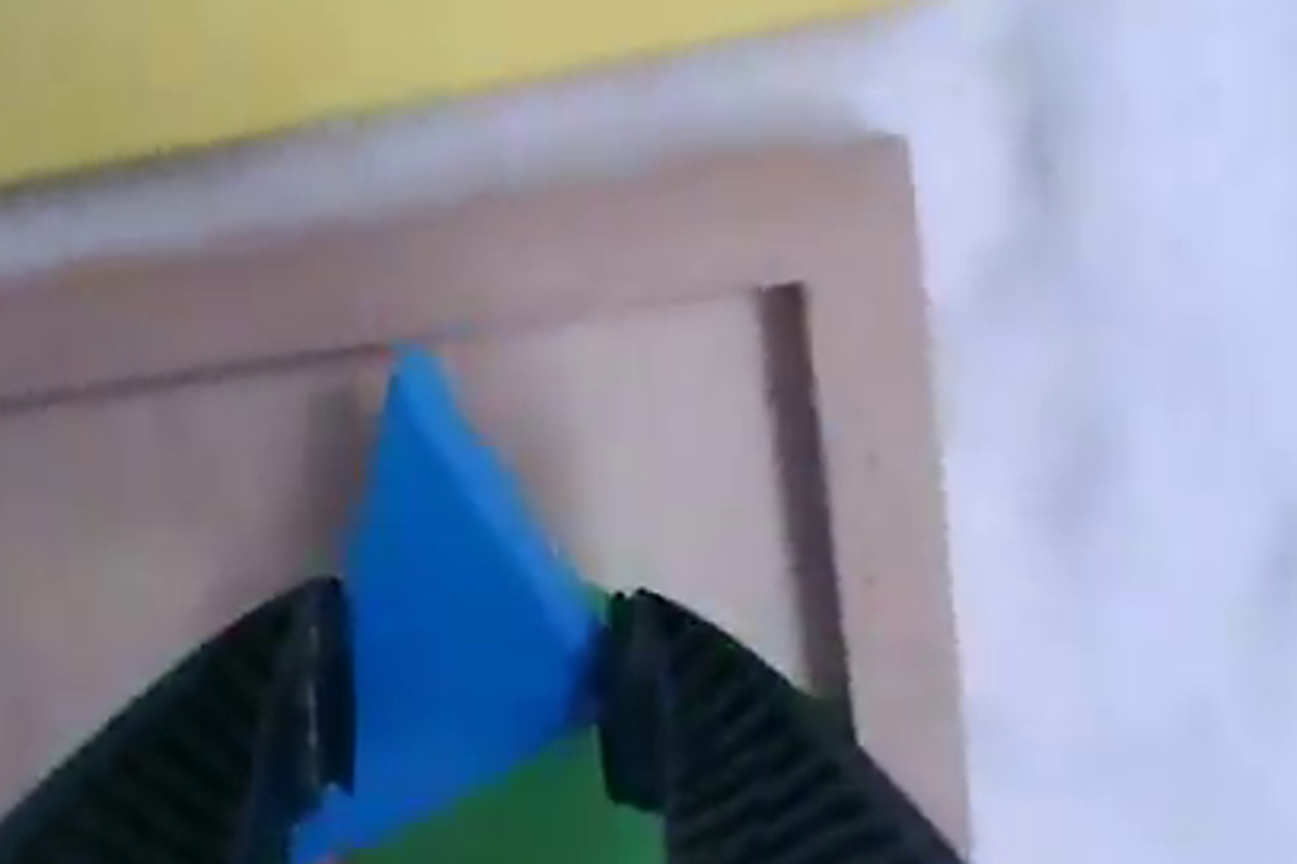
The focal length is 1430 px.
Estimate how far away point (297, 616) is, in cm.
11.9
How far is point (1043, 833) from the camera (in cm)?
14.2
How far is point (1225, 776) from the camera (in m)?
0.14
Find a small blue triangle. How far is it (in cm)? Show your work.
Location: (476, 623)
Edge pixels: (352, 608), (587, 652)
Size in the image = √((587 − 352)² + (652 − 608)²) = 239 px
True size ≈ 2.1 cm
Distance = focal length × true size / size in the image = 1430 × 2.1 / 239 = 12.6 cm
